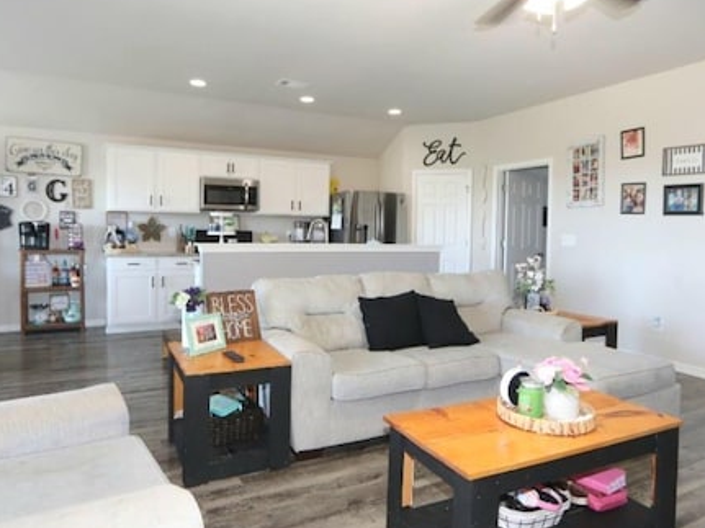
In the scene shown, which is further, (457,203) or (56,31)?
(457,203)

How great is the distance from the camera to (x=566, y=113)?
17.3 feet

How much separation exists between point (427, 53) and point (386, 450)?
295 centimetres

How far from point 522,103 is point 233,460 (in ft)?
15.6

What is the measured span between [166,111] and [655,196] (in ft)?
16.5

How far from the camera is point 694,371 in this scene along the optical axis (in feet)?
14.3

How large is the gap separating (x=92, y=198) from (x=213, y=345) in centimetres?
406

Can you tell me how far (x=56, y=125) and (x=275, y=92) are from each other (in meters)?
2.54

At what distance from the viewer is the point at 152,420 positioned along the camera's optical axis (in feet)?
10.1

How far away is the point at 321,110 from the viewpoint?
233 inches

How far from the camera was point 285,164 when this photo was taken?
648cm

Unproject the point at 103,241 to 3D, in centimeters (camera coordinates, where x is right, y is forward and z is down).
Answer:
(-295, 583, -28)

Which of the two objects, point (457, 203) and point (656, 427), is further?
point (457, 203)

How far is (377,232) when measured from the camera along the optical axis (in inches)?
266

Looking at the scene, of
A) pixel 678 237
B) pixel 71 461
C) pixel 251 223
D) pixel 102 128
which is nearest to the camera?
pixel 71 461

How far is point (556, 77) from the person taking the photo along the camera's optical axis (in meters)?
4.58

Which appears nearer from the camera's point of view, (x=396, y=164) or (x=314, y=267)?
(x=314, y=267)

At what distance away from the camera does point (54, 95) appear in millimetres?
4956

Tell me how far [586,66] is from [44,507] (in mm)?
4646

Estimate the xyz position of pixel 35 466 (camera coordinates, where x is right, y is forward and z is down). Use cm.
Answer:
(-98, 154, 63)

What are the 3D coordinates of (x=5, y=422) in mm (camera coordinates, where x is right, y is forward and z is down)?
(-1158, 1646, 528)

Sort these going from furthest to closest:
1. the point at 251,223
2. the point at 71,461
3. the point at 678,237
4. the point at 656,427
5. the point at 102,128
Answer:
the point at 251,223
the point at 102,128
the point at 678,237
the point at 656,427
the point at 71,461

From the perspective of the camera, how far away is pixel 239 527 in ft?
6.70
